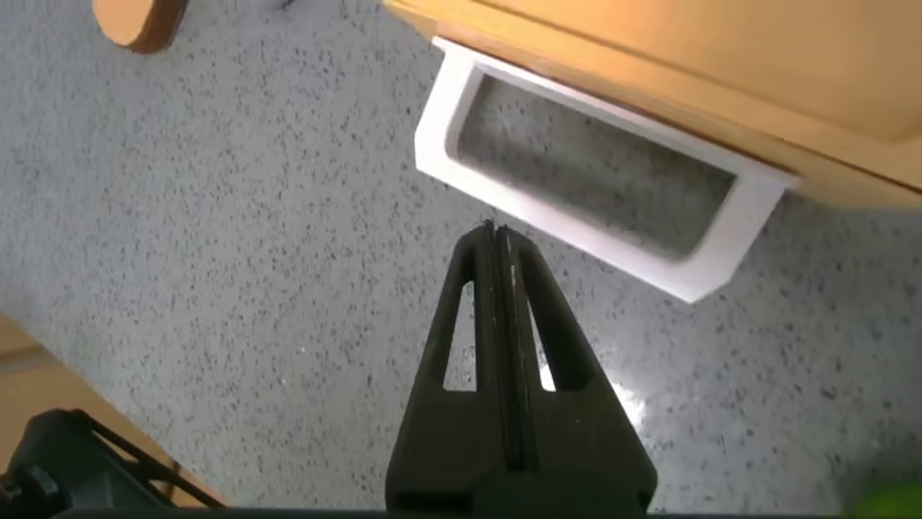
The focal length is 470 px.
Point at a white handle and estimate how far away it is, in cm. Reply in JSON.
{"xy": [689, 276], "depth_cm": 17.9}
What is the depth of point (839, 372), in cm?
20.0
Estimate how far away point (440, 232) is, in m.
0.262
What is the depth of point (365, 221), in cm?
27.9
